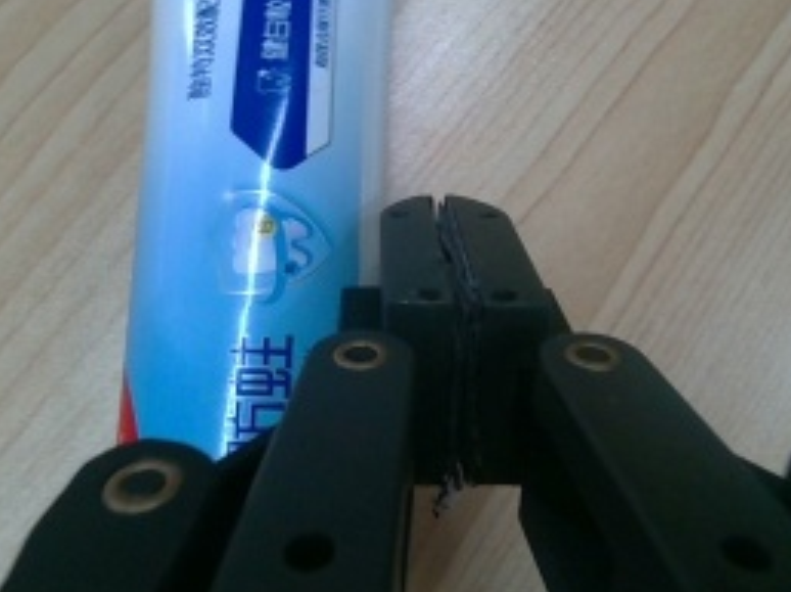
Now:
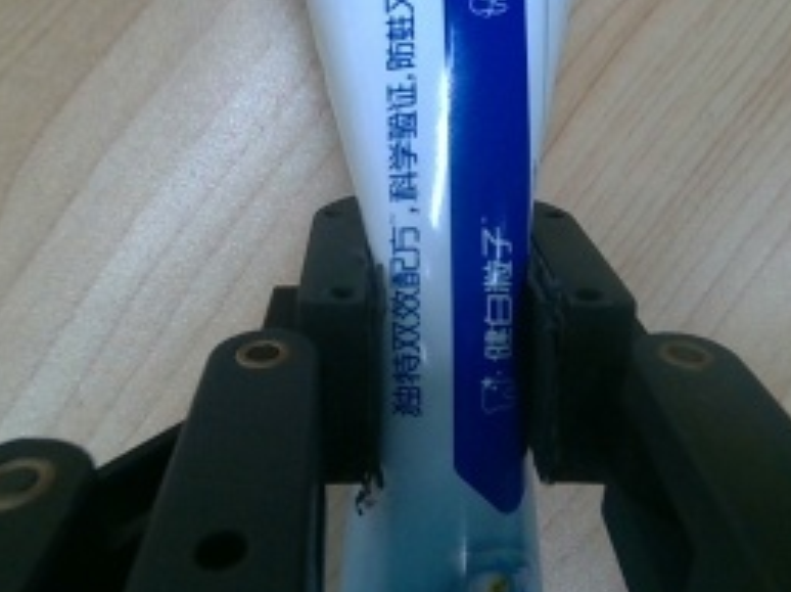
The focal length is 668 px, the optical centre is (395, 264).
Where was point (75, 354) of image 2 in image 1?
out of view
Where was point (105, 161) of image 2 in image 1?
out of view
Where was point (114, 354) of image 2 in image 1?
out of view
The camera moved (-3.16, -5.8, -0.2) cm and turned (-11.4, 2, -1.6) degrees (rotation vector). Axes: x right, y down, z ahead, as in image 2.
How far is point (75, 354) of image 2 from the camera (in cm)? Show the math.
Match in image 1: out of view, so can't triangulate
Estimated depth ≈ 11.8 cm
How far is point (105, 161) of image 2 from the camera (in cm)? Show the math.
Match in image 1: out of view, so can't triangulate
Estimated depth ≈ 12.0 cm
